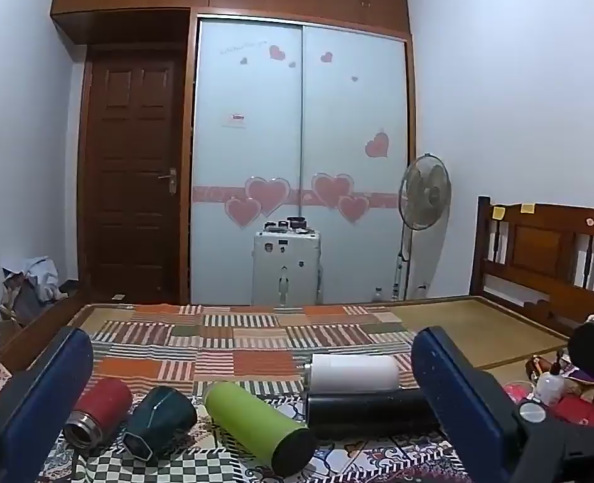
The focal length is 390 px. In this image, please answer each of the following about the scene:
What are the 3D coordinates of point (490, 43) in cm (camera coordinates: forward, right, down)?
(162.5, 103.4, -98.9)

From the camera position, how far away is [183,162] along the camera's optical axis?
86.13 inches

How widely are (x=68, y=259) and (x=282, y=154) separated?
1.857 meters

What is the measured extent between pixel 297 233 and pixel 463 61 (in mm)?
1375

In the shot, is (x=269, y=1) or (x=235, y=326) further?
(x=269, y=1)

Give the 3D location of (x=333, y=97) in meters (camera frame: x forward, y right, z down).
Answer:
(2.360, 0.247, -0.922)

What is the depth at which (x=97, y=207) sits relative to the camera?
2677 millimetres

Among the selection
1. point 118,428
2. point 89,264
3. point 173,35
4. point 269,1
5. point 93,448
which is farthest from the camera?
point 89,264

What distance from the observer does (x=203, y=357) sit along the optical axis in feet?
3.535

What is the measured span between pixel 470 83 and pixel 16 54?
2527mm

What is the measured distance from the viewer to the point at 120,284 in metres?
2.778

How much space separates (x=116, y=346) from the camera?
107.9 cm

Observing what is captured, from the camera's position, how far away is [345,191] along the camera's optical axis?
8.059 feet

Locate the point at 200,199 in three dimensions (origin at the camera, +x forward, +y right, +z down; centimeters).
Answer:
(228.1, -58.2, -25.4)

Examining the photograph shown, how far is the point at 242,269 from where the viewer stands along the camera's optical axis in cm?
238.3

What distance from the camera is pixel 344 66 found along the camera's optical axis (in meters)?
2.347

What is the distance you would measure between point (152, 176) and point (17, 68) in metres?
1.341

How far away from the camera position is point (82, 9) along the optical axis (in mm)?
1875

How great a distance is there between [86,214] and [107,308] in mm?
1593

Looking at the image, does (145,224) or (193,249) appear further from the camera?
(145,224)

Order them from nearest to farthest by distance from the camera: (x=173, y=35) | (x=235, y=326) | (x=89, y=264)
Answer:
(x=235, y=326), (x=173, y=35), (x=89, y=264)

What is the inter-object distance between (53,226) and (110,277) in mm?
620

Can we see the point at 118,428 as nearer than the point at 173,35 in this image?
Yes
